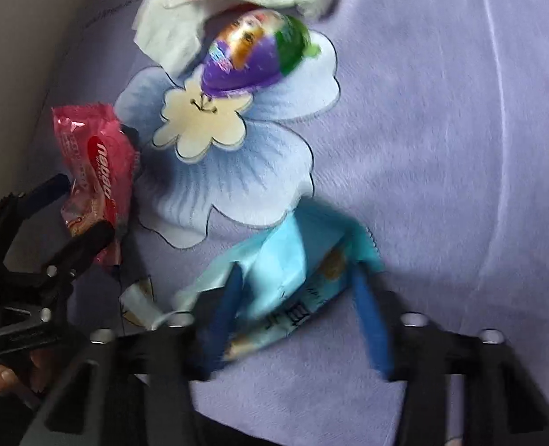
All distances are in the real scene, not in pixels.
What's the length of the vector from the point at (485, 69) to the point at (116, 120)? Answer in a sentence. A straight line from the point at (485, 69) to the point at (116, 120) would be 20.9 centimetres long.
Is it more than 4 centimetres from the camera to the point at (485, 69)? yes
In this picture, how far from the camera is the point at (237, 234)? Answer in a sentence. From the viewpoint of this photo, the point at (237, 234) is 14.1 centimetres away.
Is the point at (477, 268) at less than 6 centimetres from the camera? no
Would you say the point at (495, 248) is behind the point at (233, 115), depth-wise, from the camera's view? no
Is the point at (134, 190) out past 30 centimetres from the camera? no
What's the range from the camera to the point at (116, 120)? Answer in a sentence. From where the picture was taken, the point at (116, 120) is about 12.7 centimetres away.
